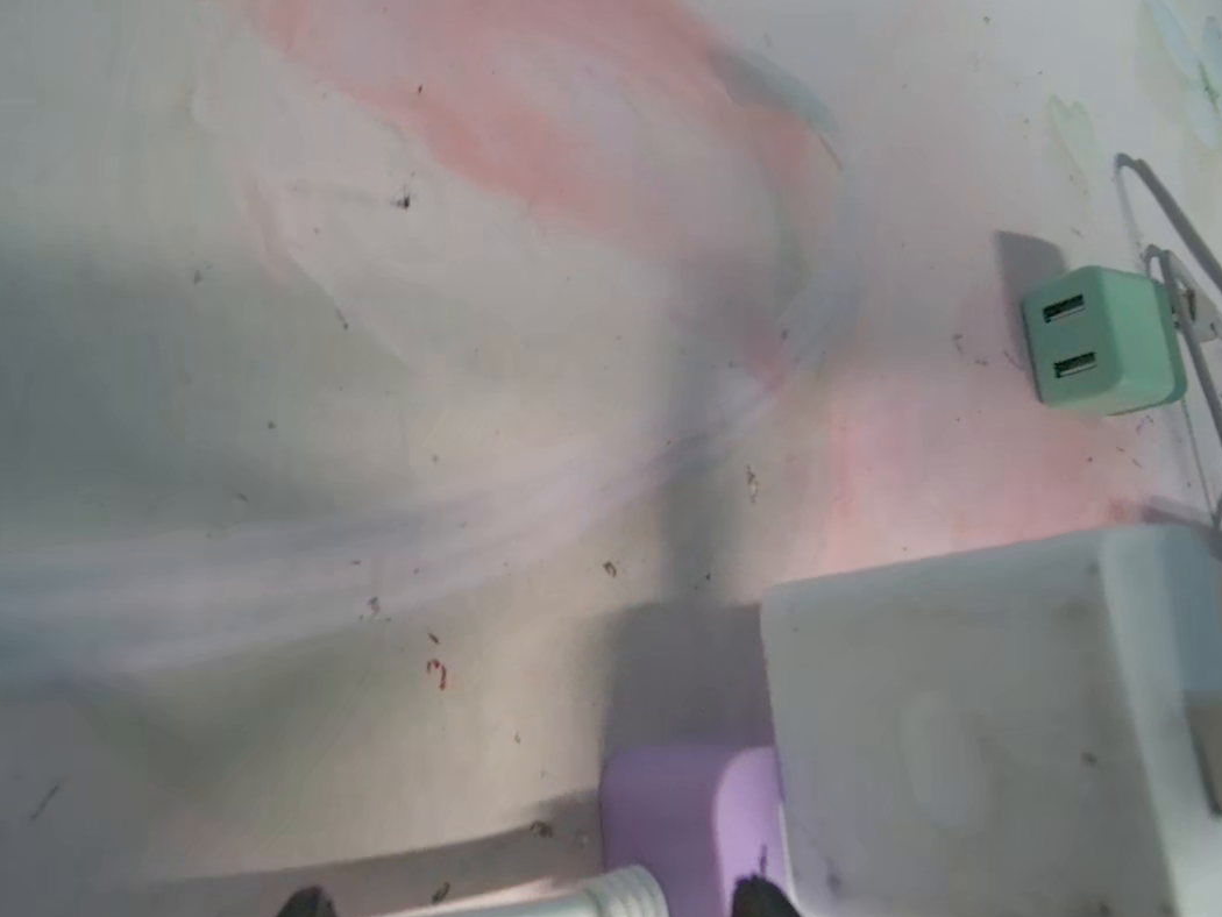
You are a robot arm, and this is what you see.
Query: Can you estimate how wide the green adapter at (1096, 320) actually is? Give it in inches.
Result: 1.9 inches or so.
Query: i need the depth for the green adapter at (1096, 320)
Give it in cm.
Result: 24.8 centimeters or so.
